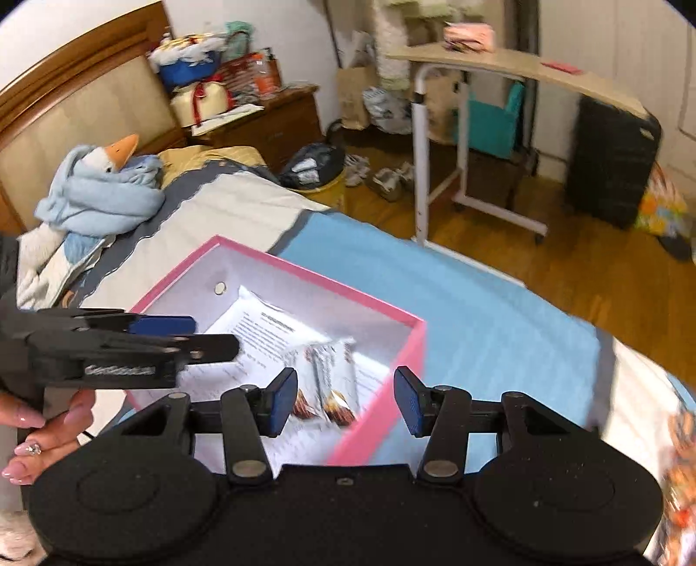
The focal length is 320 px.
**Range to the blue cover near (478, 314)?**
roughly 0.370 m

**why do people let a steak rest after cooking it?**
resting lets the juices settle so less runs out when you cut it.

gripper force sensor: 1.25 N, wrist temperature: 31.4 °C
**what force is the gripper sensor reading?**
the gripper force sensor reads 1.25 N.

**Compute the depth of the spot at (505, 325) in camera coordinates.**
roughly 0.354 m

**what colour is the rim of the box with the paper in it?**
pink

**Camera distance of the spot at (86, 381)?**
roughly 0.115 m

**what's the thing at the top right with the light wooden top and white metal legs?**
it's a small table on a white metal frame.

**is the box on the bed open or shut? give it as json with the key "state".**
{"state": "open"}

